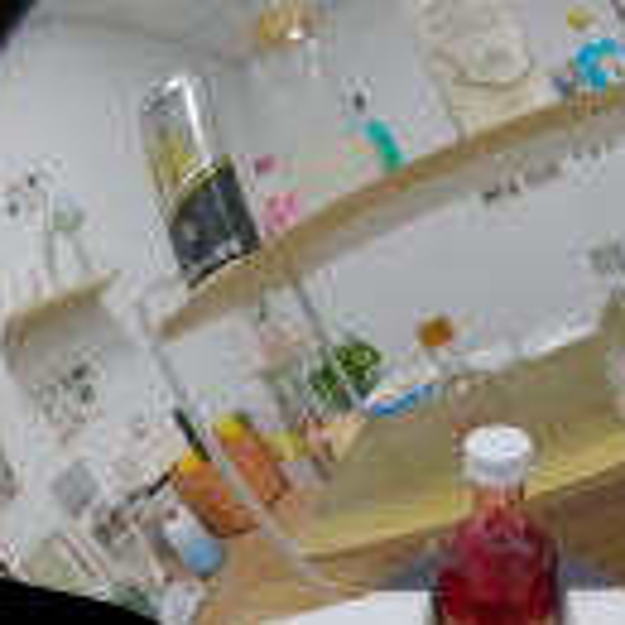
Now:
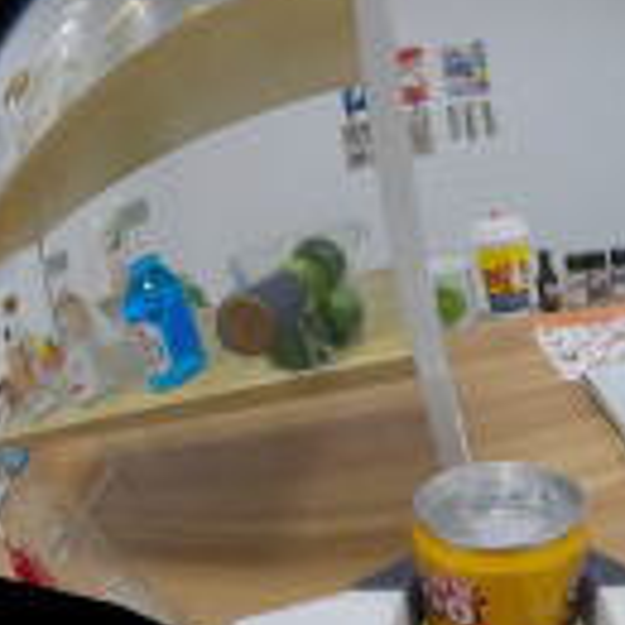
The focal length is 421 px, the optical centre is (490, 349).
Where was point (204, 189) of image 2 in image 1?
hidden
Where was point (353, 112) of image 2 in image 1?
hidden
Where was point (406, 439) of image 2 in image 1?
out of view
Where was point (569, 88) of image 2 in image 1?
out of view
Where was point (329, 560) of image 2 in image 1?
out of view
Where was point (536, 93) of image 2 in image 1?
out of view
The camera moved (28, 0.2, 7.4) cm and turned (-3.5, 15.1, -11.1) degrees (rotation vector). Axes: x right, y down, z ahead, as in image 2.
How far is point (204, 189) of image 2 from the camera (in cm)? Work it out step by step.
Match in image 1: hidden, so can't triangulate
Depth: about 160.3 cm
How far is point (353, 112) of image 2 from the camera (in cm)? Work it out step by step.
Match in image 1: hidden, so can't triangulate
Depth: about 162.7 cm
